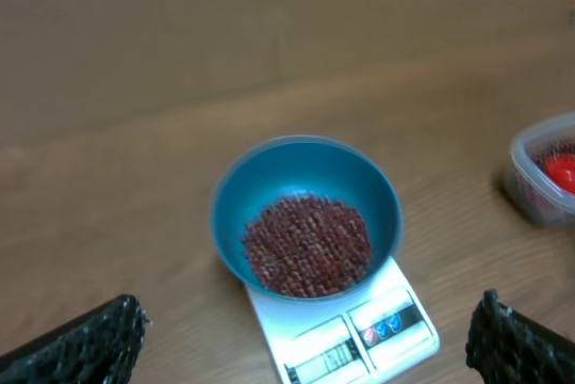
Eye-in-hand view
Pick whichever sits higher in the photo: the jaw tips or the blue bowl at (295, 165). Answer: The blue bowl at (295, 165).
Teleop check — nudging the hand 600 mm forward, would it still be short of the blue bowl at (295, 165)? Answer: No.
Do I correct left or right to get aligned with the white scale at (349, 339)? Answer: Right.
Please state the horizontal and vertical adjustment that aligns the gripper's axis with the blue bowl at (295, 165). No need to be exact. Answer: Left: 2 cm, then down: 6 cm.
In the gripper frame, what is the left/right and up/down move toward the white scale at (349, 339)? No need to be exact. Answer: Right: 4 cm, then down: 20 cm.
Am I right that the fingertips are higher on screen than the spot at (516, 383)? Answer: Yes.
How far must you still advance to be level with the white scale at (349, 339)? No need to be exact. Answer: About 16 cm.
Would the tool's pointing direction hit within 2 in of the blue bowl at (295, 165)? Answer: No.
